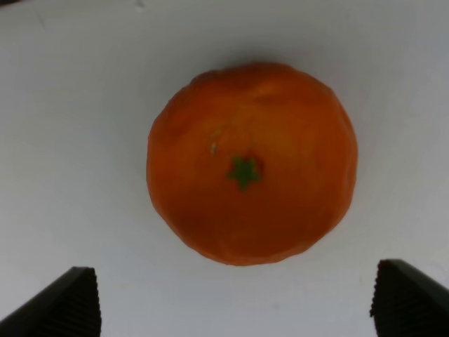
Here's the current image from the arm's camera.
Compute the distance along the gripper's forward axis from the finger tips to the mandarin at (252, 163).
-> 19mm
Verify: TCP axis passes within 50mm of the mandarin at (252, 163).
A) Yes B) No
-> A) Yes
